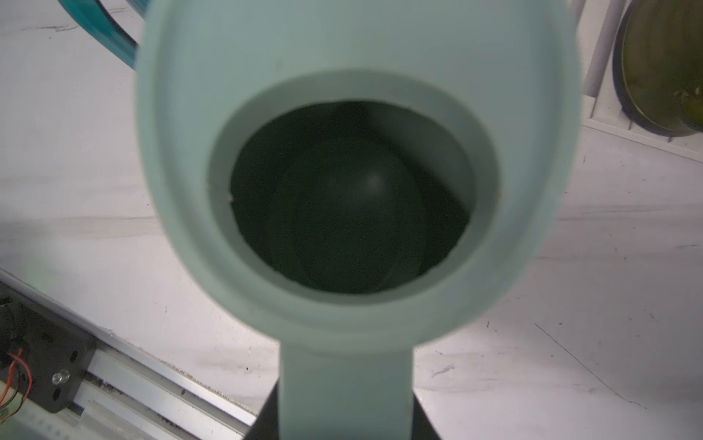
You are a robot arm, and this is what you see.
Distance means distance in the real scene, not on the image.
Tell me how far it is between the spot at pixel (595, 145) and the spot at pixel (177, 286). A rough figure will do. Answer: 42 centimeters
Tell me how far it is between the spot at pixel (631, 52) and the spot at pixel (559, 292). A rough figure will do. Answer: 19 centimeters
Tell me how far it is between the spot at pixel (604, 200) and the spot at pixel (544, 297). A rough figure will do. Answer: 10 centimeters
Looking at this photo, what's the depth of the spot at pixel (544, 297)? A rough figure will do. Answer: 22 centimeters
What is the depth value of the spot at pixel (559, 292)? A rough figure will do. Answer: 21 centimeters
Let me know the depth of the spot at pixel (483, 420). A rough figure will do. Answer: 21 centimeters
